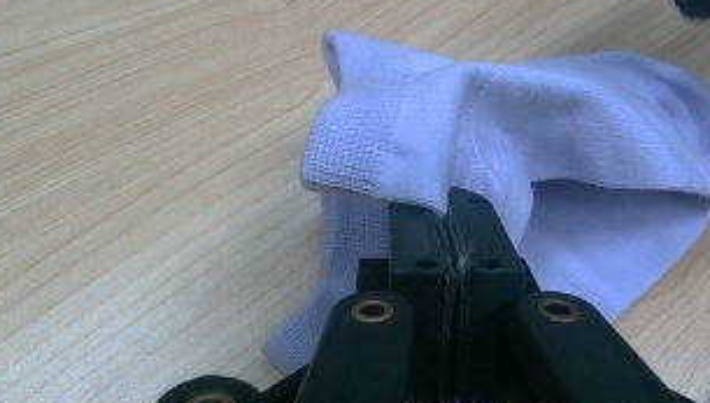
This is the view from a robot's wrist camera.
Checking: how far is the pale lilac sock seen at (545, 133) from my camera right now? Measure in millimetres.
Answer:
127
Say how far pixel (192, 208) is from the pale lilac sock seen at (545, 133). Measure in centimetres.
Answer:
11.3
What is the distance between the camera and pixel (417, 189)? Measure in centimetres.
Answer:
10.0
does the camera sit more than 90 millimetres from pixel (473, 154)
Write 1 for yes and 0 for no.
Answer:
1
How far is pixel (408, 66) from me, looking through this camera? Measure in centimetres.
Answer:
11.5
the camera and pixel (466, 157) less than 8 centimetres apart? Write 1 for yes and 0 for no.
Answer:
0
